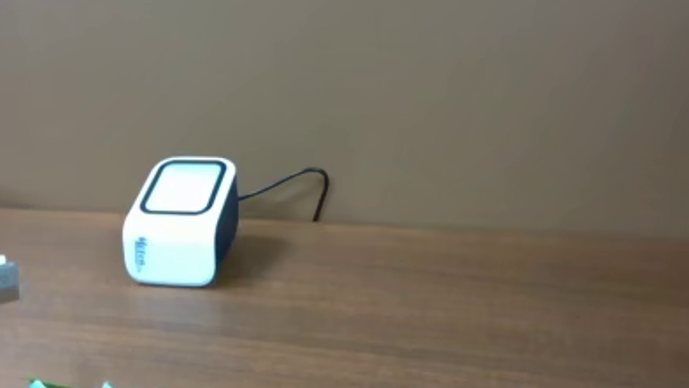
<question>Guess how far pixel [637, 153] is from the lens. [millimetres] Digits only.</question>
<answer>576</answer>
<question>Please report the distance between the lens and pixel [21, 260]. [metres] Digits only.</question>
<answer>0.561</answer>
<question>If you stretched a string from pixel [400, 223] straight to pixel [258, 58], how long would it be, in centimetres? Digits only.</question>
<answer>23.3</answer>
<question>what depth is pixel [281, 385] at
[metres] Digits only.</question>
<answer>0.383</answer>
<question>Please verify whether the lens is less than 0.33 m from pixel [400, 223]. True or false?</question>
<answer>False.</answer>
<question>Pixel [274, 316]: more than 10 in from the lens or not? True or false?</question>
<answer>True.</answer>
